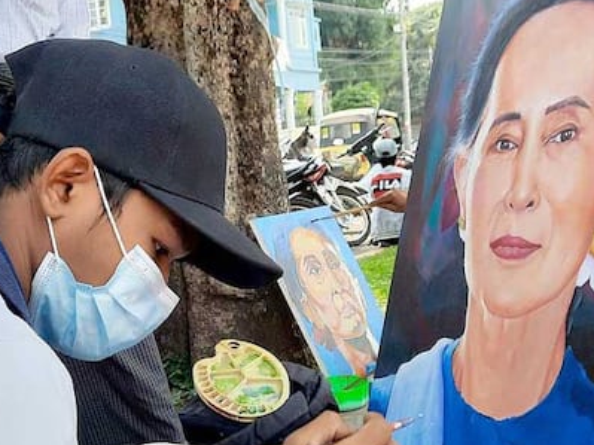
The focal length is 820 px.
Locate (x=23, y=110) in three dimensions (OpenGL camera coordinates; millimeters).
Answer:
(-331, 135, -990)

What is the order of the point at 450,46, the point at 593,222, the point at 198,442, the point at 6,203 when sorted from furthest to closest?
1. the point at 198,442
2. the point at 450,46
3. the point at 593,222
4. the point at 6,203

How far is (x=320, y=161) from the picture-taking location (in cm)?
902

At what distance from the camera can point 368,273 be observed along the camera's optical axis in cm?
683

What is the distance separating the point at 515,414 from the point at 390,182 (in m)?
8.11

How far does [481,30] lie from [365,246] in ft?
25.5

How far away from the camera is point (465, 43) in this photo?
1670 mm

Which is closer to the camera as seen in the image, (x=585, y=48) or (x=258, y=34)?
(x=585, y=48)

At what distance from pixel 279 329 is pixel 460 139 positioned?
2.18 metres

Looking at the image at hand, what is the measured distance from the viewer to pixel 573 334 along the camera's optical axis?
4.11 ft

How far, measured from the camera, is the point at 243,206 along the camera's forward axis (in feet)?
12.1

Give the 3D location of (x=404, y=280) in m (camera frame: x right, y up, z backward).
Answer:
(0.22, -0.12, -1.72)

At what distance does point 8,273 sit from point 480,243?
0.85m

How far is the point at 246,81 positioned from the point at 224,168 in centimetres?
255

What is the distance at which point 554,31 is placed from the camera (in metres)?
1.39

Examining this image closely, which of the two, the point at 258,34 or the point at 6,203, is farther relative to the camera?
the point at 258,34

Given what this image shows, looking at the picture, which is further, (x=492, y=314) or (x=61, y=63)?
(x=492, y=314)

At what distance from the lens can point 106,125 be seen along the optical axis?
97cm

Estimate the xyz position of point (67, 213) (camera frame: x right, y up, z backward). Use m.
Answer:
(-0.27, 0.01, -0.98)

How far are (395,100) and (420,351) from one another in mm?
43877

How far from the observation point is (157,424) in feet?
8.05

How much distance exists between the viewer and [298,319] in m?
3.43

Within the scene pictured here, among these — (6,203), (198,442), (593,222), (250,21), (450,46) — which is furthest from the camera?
(250,21)
